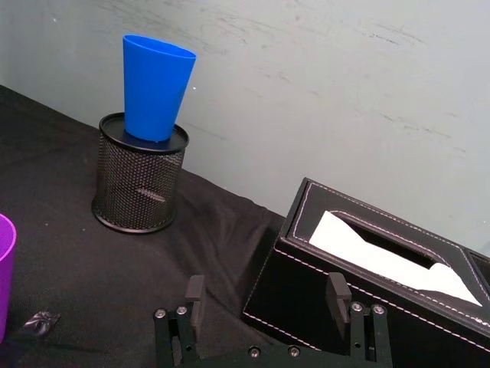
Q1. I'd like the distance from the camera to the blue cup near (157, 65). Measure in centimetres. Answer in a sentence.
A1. The distance from the camera to the blue cup near (157, 65) is 24.1 cm.

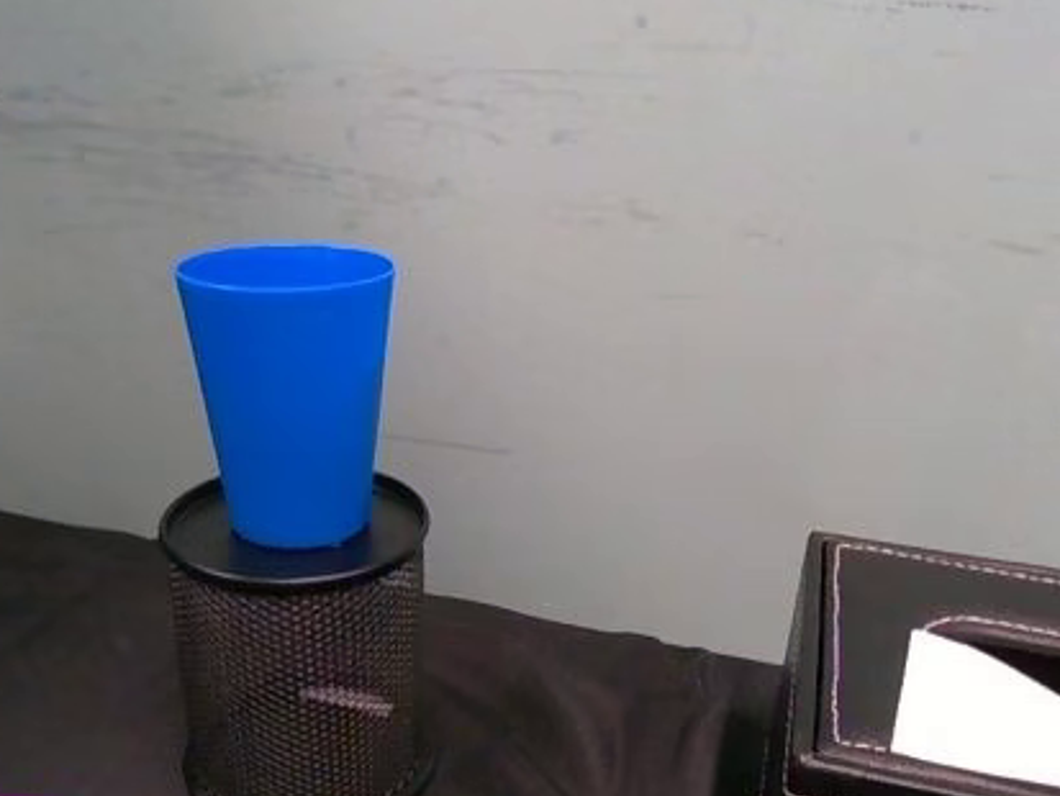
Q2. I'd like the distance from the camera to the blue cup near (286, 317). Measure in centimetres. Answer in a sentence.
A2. The distance from the camera to the blue cup near (286, 317) is 26.6 cm.

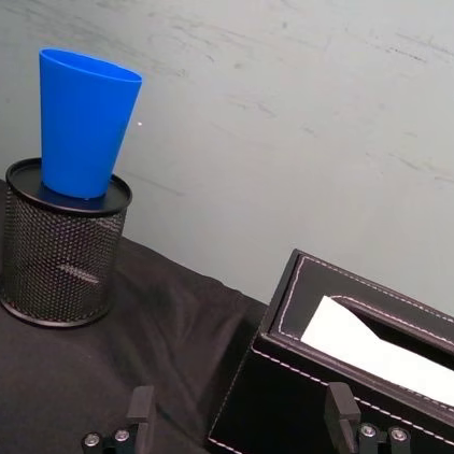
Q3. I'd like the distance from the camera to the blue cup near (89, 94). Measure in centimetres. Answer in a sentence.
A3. The distance from the camera to the blue cup near (89, 94) is 24.2 cm.

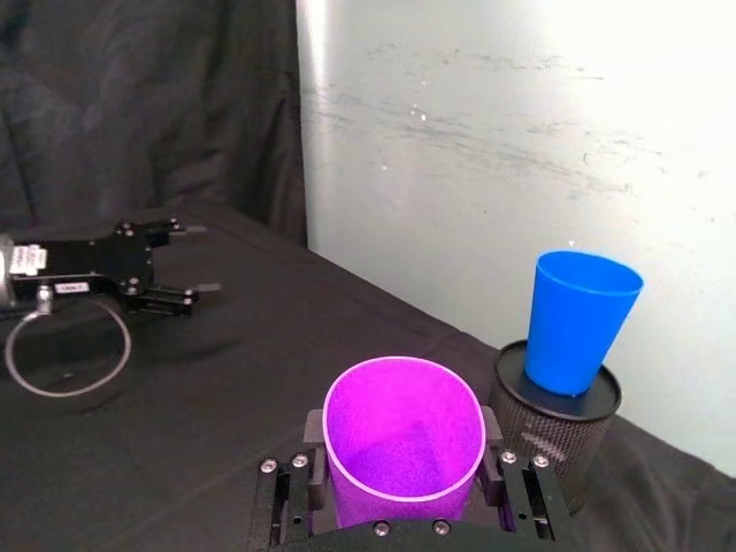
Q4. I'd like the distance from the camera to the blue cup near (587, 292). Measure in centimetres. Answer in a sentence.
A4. The distance from the camera to the blue cup near (587, 292) is 25.7 cm.

